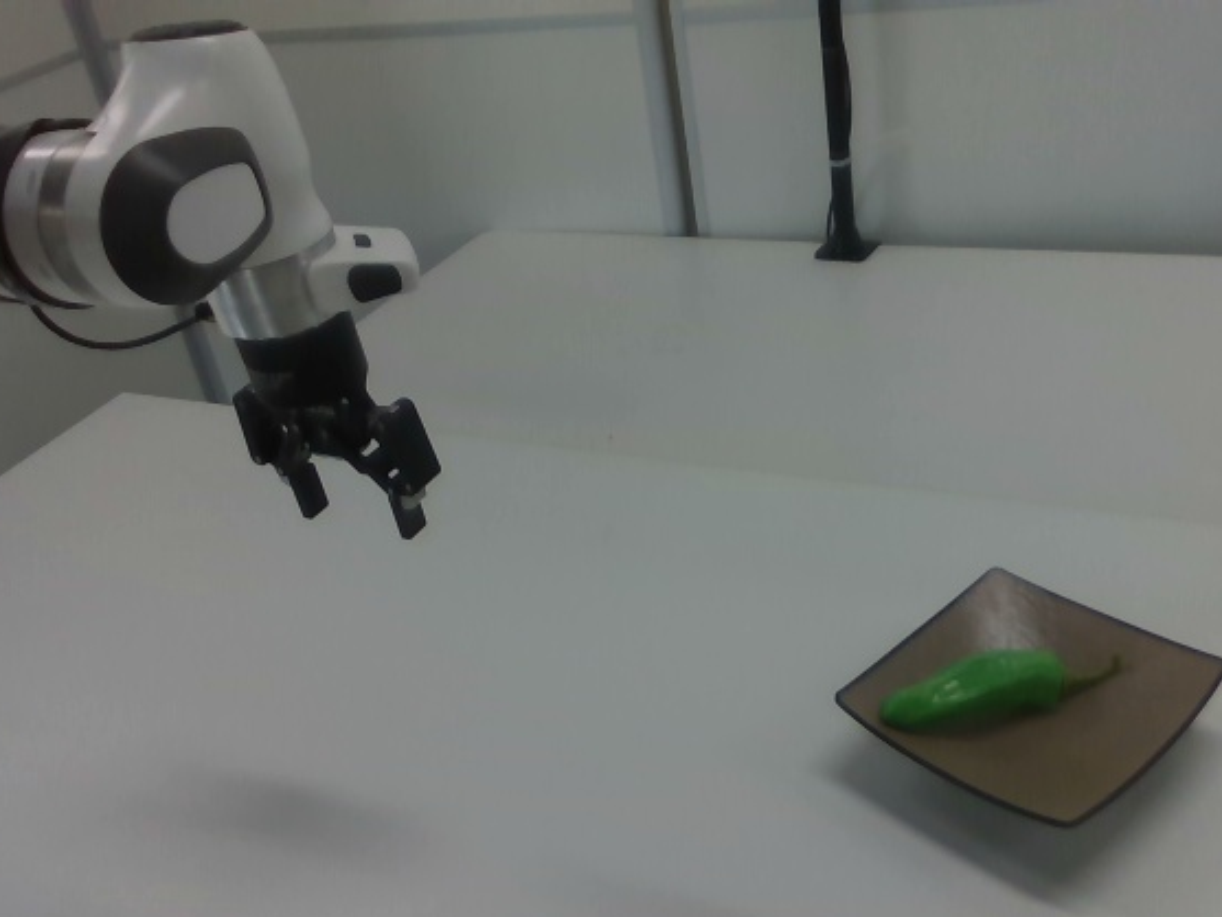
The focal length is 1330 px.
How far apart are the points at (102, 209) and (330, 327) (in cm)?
18.4
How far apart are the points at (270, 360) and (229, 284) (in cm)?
5.7
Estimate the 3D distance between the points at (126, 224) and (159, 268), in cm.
2.8
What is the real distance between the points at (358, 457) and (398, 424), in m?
0.042
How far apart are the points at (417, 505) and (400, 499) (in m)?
0.014
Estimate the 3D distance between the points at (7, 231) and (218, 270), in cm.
11.0
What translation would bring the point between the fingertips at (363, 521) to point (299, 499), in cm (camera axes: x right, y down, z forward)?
-4.7, -1.6, 0.4
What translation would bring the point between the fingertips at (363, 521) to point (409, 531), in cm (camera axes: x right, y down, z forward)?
3.9, 0.8, -3.1
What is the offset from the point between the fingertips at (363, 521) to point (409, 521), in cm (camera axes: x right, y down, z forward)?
4.0, 0.0, -3.7
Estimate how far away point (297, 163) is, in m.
0.792
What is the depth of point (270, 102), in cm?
76.8
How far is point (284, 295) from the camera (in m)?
0.810
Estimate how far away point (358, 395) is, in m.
0.877
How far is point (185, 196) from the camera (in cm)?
70.4
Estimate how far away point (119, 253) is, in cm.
69.5
